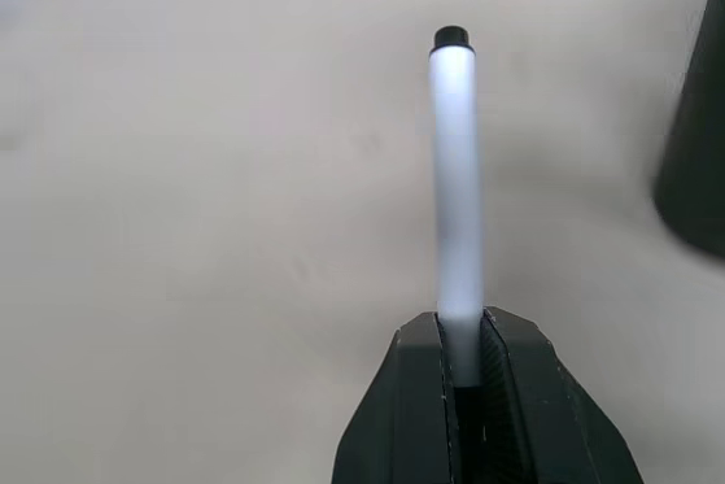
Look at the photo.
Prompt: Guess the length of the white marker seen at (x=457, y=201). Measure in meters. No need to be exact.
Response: 0.06 meters.

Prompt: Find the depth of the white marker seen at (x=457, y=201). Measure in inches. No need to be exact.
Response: 4 inches.

